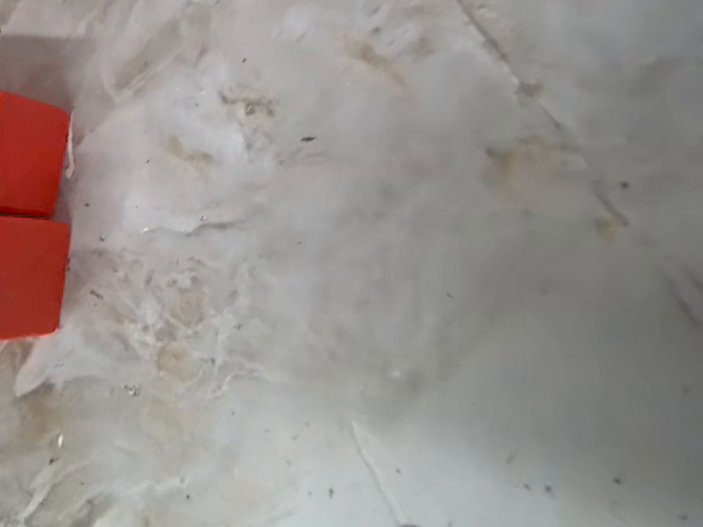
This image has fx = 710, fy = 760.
<question>Depth reading at the surface at x=88, y=320? Use a full sentence.</question>
<answer>The distance between the camera and the surface at x=88, y=320 comes out to 18.9cm.</answer>
<question>Depth reading at the surface at x=601, y=336? Use a full sentence.</question>
<answer>The distance between the camera and the surface at x=601, y=336 comes out to 15.1cm.</answer>
<question>Depth reading at the surface at x=106, y=409? Use a full sentence.</question>
<answer>The distance between the camera and the surface at x=106, y=409 comes out to 18.7cm.</answer>
<question>Depth reading at the surface at x=119, y=226? Use a full sentence.</question>
<answer>The distance between the camera and the surface at x=119, y=226 comes out to 18.7cm.</answer>
<question>Depth reading at the surface at x=469, y=133? Use a full sentence.</question>
<answer>The distance between the camera and the surface at x=469, y=133 comes out to 15.9cm.</answer>
<question>Depth reading at the surface at x=327, y=41? Use a full sentence.</question>
<answer>The distance between the camera and the surface at x=327, y=41 comes out to 16.9cm.</answer>
